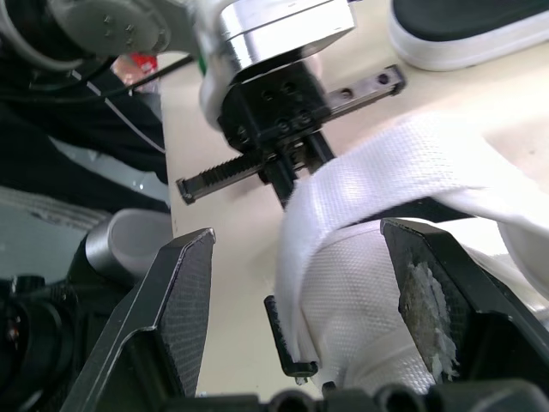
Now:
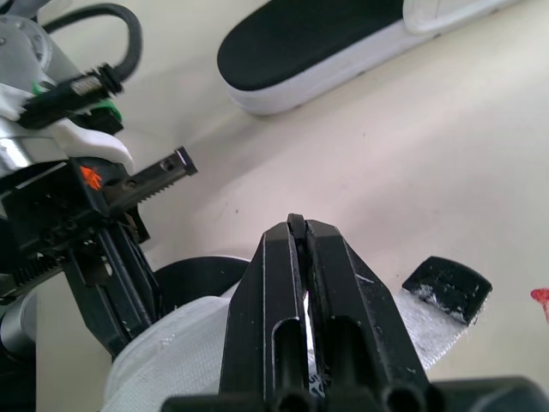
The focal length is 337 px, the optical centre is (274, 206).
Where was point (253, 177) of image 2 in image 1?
hidden
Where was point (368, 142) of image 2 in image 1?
out of view
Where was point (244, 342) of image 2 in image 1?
on the gripper
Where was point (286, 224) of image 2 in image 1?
on the gripper
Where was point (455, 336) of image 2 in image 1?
out of view
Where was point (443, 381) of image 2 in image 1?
on the gripper
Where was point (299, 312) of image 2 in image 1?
on the gripper
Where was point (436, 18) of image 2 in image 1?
out of view
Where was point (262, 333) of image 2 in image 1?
on the gripper
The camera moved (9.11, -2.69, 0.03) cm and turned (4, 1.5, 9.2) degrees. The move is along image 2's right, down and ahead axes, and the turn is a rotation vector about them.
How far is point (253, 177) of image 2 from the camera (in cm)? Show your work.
Match in image 1: hidden, so can't triangulate
Depth by eye ~ 20.6 cm
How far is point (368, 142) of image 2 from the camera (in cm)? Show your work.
Match in image 1: out of view, so can't triangulate
Depth by eye ~ 18.6 cm
